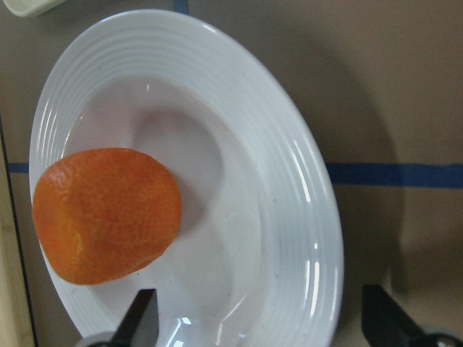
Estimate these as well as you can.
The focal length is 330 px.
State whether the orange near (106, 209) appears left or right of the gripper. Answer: left
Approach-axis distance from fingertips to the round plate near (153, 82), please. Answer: 2.5 cm
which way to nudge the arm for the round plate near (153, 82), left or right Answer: left
